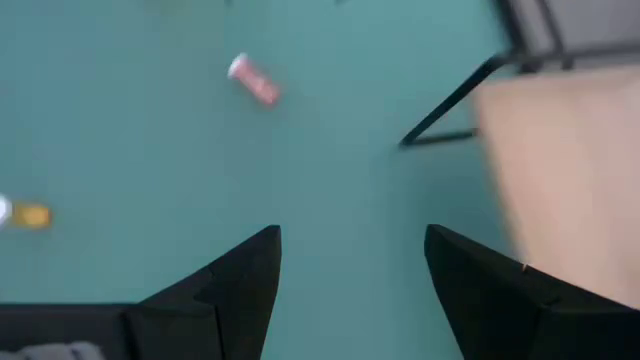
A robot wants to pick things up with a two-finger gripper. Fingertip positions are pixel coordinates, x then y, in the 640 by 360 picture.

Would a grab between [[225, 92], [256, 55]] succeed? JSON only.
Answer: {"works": true}

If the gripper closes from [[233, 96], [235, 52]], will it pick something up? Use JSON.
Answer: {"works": true}

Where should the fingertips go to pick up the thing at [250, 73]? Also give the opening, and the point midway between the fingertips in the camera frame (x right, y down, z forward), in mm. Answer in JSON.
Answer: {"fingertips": [[231, 89], [255, 62]], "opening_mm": 47, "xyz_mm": [-94, -128, 390]}

